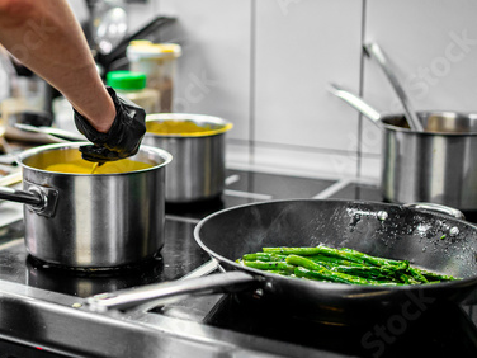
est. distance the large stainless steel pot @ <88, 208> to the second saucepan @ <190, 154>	0.34 meters.
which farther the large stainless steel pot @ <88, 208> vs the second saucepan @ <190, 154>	The second saucepan.
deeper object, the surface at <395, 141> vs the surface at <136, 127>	The surface at <395, 141>.
